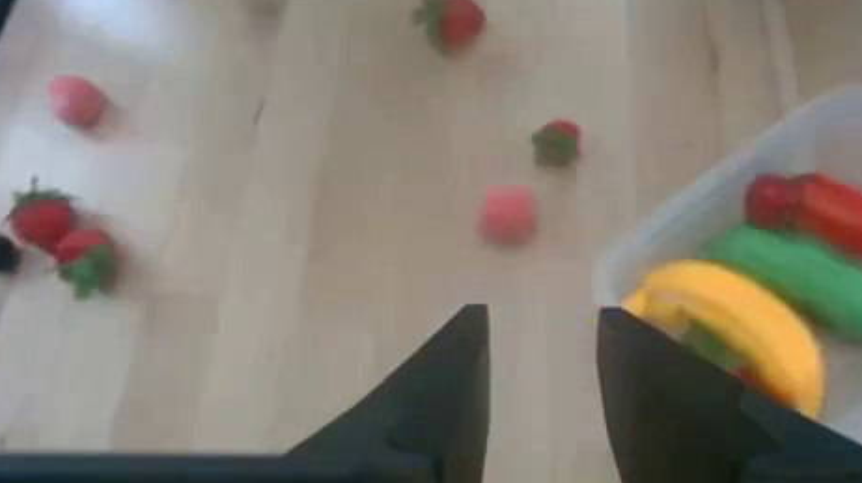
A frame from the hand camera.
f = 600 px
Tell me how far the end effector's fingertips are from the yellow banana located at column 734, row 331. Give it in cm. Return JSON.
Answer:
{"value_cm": 18.9}
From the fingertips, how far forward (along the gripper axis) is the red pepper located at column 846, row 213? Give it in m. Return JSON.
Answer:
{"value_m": 0.179}
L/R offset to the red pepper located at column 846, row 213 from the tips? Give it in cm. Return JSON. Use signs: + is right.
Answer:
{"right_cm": 16.2}
